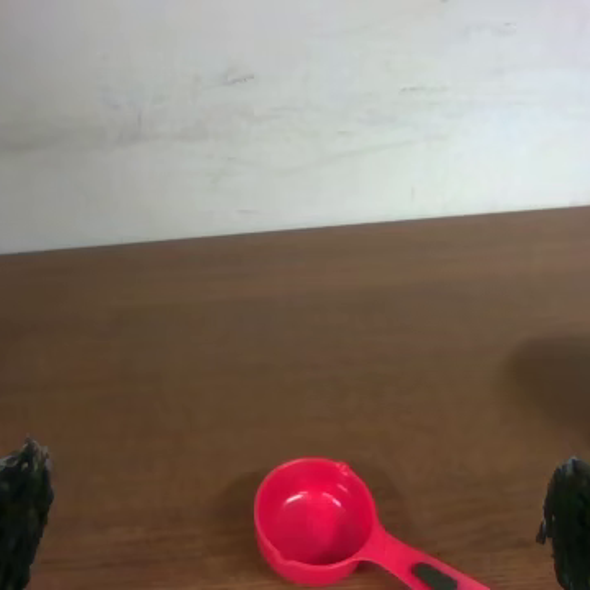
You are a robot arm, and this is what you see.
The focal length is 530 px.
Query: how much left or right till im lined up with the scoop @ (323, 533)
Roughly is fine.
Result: 1 cm to the right.
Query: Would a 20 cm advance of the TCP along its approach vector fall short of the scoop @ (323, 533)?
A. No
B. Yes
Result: A.
